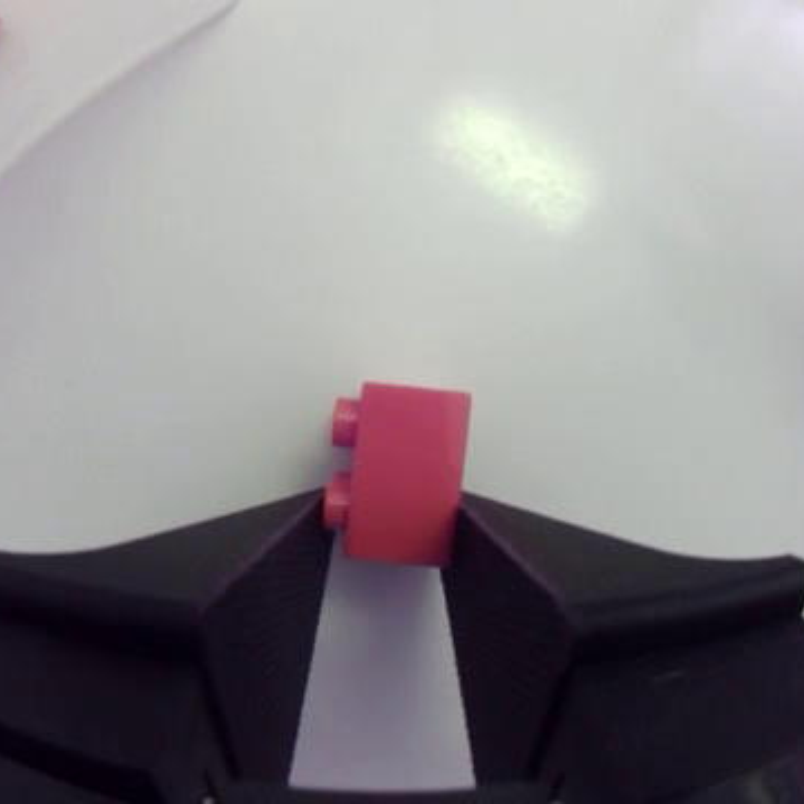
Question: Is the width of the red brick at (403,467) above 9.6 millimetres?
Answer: yes

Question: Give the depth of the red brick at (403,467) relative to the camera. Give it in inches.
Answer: 3.7 inches

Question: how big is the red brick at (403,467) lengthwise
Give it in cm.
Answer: 3.5 centimetres

